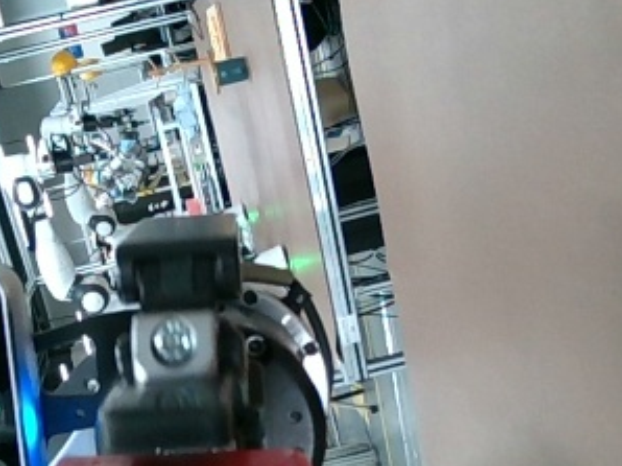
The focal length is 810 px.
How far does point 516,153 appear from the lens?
86.7 centimetres

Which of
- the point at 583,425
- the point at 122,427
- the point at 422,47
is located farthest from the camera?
the point at 422,47

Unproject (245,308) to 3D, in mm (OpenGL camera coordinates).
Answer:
(-25, -29, -302)

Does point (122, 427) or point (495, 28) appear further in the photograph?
point (495, 28)

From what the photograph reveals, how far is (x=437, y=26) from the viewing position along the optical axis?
39.58 inches

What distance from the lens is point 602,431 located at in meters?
0.81

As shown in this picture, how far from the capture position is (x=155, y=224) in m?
0.21

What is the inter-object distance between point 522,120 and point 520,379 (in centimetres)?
33.0

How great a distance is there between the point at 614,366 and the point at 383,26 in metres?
0.64

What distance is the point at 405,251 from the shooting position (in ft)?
4.44

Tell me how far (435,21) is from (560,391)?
1.507ft

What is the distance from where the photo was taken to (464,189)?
1037mm

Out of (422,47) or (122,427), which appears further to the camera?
(422,47)

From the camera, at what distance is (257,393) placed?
262 millimetres

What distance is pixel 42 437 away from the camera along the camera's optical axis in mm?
286

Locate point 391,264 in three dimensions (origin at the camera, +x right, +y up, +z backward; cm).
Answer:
(14.1, -5.9, -145.8)

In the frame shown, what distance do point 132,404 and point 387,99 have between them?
1126mm

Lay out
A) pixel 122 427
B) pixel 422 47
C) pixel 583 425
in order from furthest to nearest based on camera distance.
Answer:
pixel 422 47
pixel 583 425
pixel 122 427

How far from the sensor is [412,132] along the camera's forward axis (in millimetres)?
1193

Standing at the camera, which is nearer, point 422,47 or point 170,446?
point 170,446

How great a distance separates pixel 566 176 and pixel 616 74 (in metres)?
0.14

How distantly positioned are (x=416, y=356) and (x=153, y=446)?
129.5 centimetres

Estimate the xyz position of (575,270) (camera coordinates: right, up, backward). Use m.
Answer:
(0.252, -0.038, -0.798)
